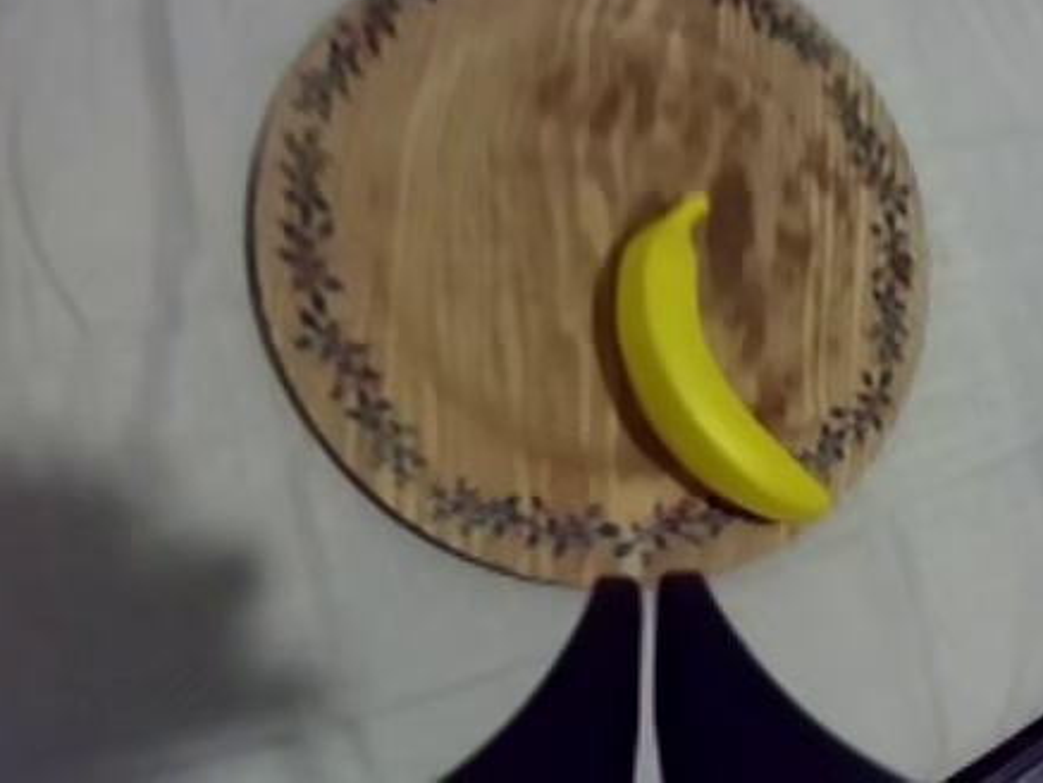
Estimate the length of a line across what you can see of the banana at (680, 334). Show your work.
Real size ≈ 14.0 cm
Opposite edges: (637, 229), (756, 516)
Size in pixels = √((756 - 637)² + (516 - 229)²) = 311 px
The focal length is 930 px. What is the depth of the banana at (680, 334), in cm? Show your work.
Distance = focal length · real size / size in pixels = 930 · 14.0 / 311 = 41.9 cm
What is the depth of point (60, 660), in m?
0.313
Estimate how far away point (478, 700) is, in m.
0.373
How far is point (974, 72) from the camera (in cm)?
51.8
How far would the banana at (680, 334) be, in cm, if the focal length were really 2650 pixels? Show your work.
Distance = focal length · real size / size in pixels = 2650 · 14.0 / 311 = 119.3 cm
